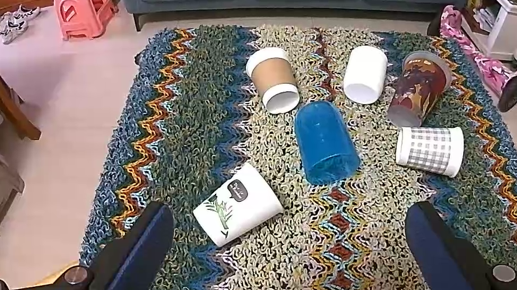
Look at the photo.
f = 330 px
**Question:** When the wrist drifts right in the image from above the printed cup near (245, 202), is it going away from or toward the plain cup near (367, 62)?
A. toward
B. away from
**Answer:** A. toward

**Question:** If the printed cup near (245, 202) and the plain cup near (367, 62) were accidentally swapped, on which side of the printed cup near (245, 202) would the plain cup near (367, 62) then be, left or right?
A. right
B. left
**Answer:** B. left

